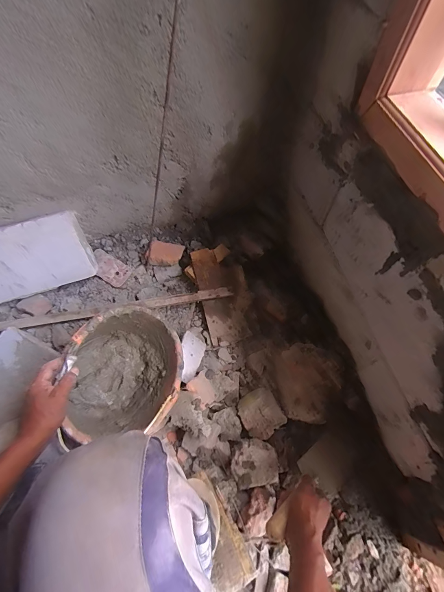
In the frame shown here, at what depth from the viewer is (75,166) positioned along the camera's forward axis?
0.687 metres

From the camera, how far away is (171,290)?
0.902 meters

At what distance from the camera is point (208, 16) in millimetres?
521

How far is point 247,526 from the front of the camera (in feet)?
1.870

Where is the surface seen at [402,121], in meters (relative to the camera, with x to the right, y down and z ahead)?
(0.276, -0.267, 0.432)

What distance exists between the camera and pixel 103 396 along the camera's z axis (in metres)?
0.694

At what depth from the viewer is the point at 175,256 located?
881 mm

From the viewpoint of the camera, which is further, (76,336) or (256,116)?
(256,116)

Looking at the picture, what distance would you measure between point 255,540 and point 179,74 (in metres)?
0.950

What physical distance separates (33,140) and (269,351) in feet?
2.460

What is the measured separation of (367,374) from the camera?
0.657 m

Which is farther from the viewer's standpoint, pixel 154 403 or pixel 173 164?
pixel 173 164

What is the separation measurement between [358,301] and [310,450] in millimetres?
355

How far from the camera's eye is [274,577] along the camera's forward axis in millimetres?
546

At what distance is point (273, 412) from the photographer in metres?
0.686

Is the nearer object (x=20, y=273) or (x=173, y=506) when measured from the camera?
(x=173, y=506)

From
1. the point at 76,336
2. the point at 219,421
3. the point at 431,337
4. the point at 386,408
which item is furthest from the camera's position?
the point at 219,421

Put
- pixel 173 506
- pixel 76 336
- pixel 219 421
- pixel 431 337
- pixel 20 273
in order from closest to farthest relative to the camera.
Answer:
pixel 173 506 → pixel 431 337 → pixel 76 336 → pixel 219 421 → pixel 20 273

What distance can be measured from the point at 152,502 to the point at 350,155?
594mm

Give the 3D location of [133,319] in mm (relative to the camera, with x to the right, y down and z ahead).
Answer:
(-208, 56, 661)

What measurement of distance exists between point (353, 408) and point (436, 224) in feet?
1.487

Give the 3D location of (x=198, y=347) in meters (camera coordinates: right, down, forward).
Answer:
(-0.065, 0.143, 0.785)

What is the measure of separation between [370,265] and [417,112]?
262mm
